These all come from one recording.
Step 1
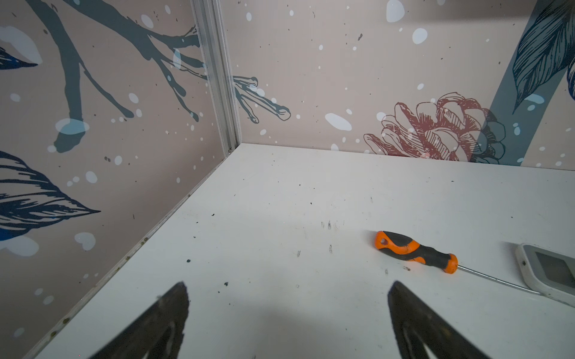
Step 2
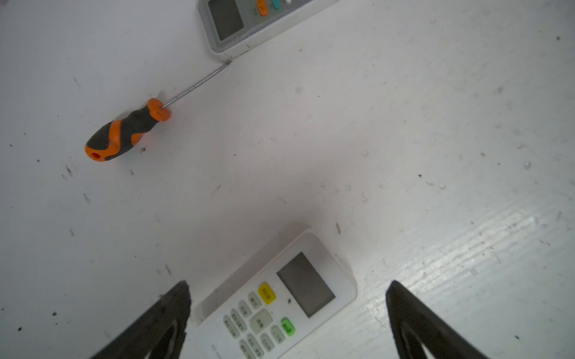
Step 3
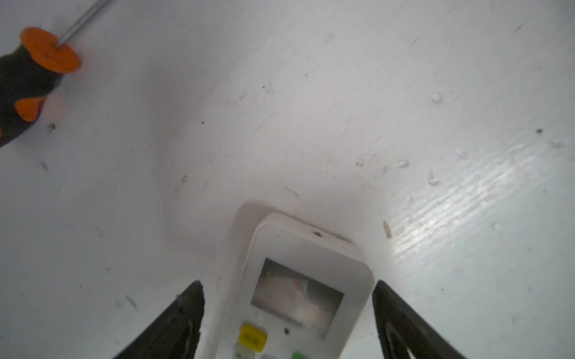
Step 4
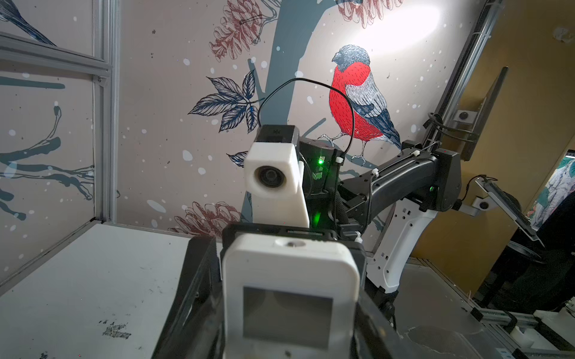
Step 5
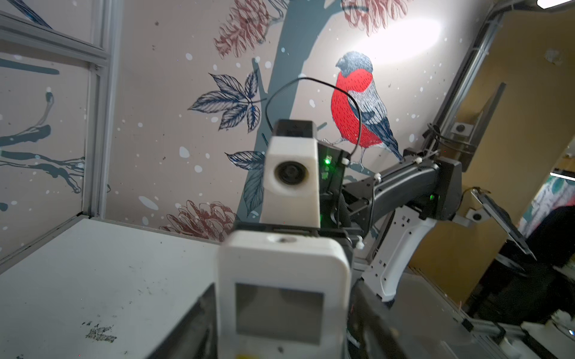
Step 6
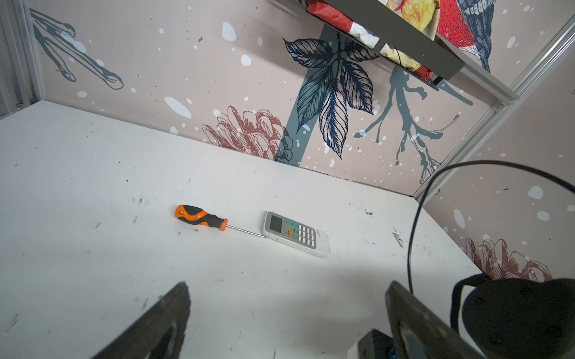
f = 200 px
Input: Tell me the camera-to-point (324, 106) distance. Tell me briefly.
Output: Depth: 58.3 cm.
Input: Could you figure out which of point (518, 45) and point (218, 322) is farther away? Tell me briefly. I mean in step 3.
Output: Farther: point (218, 322)
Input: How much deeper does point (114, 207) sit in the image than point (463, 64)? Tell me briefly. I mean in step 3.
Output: About 4.2 cm further away.
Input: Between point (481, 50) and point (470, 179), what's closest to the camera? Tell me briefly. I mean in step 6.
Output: Point (481, 50), it seems.
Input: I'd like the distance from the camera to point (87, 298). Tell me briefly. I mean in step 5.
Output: 39.2 cm.
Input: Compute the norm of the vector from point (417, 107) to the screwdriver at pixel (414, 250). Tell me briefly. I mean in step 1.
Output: Just about 31.2 cm.
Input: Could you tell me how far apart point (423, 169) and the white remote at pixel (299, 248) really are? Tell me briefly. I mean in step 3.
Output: It's about 6.1 cm.
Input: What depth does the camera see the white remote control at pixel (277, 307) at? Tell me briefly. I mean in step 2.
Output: Estimated at 14.7 cm.
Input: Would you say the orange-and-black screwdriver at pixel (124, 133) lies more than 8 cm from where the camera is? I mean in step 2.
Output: Yes.
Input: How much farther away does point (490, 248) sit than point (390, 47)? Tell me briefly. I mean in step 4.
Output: Point (490, 248) sits 32.9 cm further back.
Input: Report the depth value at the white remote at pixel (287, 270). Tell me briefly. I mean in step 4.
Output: The camera is 7.6 cm from the white remote at pixel (287, 270).
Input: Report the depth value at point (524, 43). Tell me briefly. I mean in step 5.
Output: I'd say 65.3 cm.
